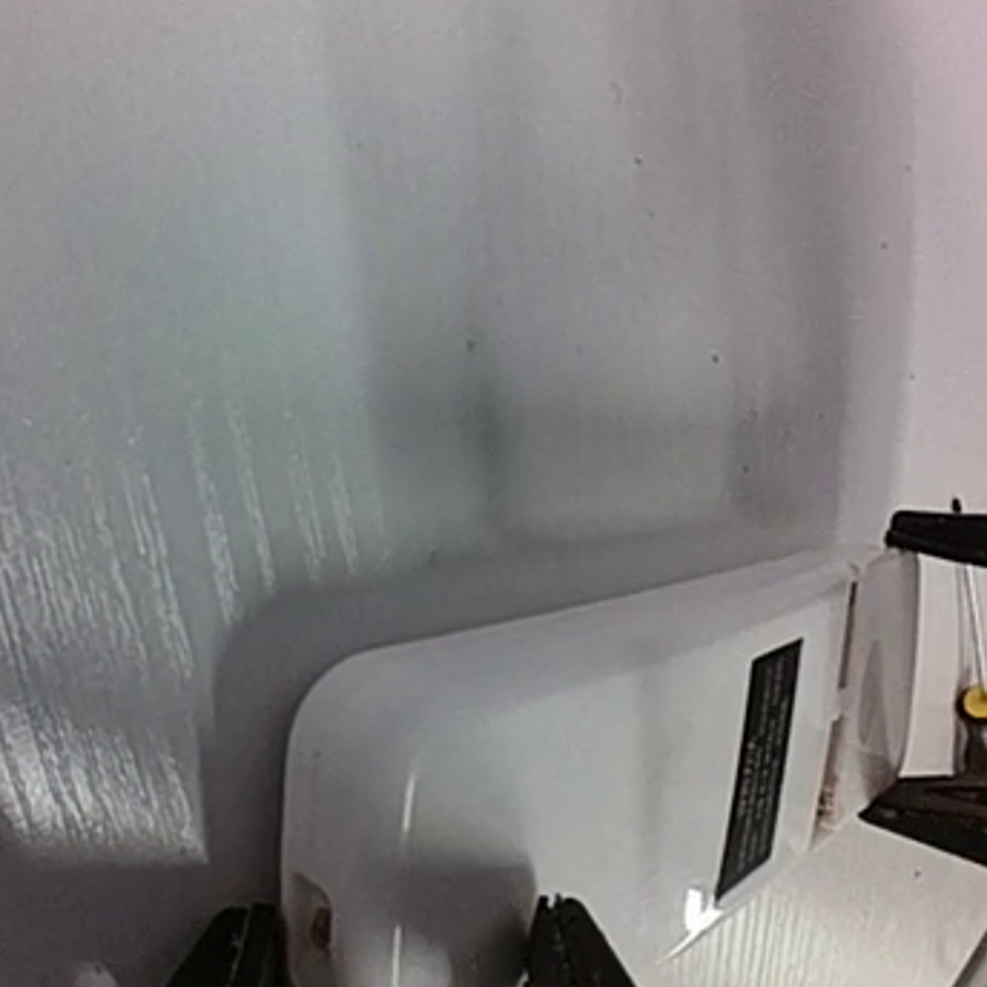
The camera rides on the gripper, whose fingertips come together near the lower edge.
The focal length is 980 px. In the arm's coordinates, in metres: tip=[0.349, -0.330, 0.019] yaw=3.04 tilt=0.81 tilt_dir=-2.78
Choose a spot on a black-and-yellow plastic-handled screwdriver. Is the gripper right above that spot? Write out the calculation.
Black-and-yellow plastic-handled screwdriver: at (982, 707)
Spot straight below the gripper: (395, 952)
Offset right in the image ≈ 0.238 m
Offset up in the image ≈ -0.044 m, after correcting for the viewing angle (in raw pixels, the point is above the landing spot)
Image right, in the arm's axes = (cos(yaw), sin(yaw)) = (cos(3.04), sin(3.04)) = (-0.995, 0.101)
Image up, in the arm's axes = (-sin(yaw), cos(yaw)) = (-0.101, -0.995)
Move = offset right × image right + offset up × image up = 0.238 × (-0.995, 0.101) + (-0.044) × (-0.101, -0.995) = (-0.232, 0.068) m
Target = tip + move = (0.349, -0.330) + (-0.232, 0.068) = (0.117, -0.262) m
Length of the move = √((-0.232)² + 0.068²) = 0.242 m
Lined up (within 0.02 m)? 0.242 ≥ 0.02, so no
